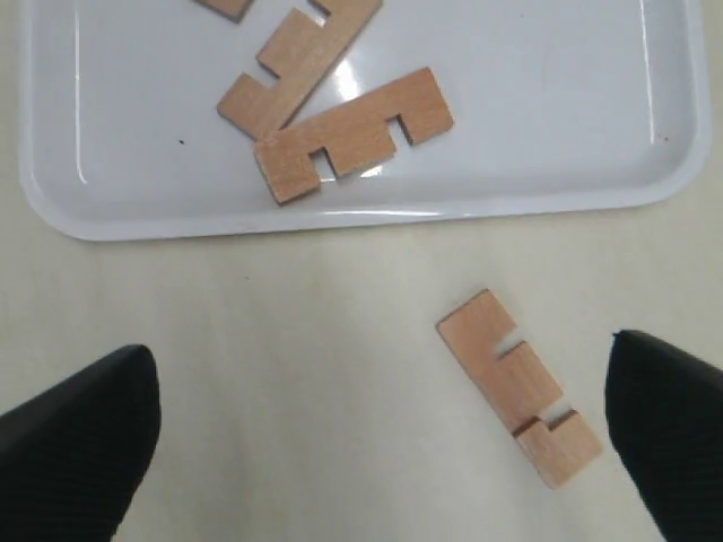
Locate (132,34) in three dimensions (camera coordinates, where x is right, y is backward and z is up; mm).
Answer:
(-90, -222, 85)

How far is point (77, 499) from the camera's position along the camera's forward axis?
0.302ft

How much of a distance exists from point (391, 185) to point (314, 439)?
0.335 ft

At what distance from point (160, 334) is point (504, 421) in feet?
0.44

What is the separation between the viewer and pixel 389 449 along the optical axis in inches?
8.38

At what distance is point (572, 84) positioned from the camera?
0.23 meters

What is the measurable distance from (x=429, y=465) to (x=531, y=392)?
4.8cm

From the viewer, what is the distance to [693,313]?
22.0 cm

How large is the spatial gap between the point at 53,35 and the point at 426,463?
0.22m

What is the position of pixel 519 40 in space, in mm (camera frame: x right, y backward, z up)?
(64, -227, 84)

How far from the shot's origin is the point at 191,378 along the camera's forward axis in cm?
21.3

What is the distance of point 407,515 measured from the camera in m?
0.21

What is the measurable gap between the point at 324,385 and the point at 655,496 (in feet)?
0.43

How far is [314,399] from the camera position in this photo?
21.4 cm

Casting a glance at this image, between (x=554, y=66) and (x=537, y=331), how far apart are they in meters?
0.11

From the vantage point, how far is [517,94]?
0.22 meters

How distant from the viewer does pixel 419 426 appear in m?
0.21

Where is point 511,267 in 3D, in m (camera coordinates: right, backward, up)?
(0.059, -0.219, -0.007)
